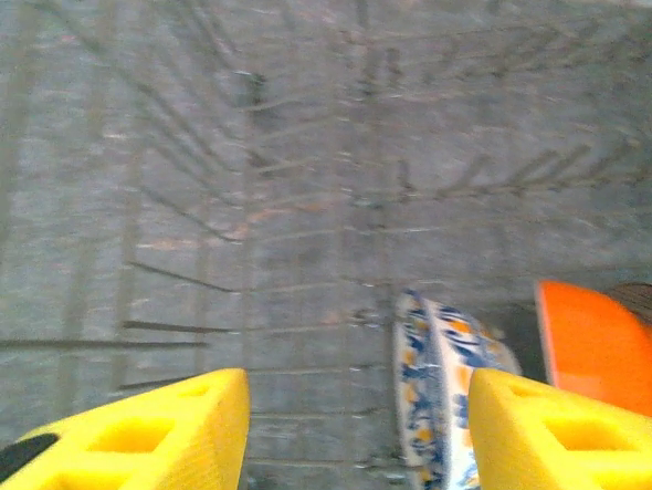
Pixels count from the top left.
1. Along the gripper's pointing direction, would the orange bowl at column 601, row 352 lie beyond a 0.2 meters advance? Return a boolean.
false
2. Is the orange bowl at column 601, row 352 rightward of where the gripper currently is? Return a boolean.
true
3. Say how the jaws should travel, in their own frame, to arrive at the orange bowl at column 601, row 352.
right 0.117 meters / down 0.072 meters / forward 0.091 meters
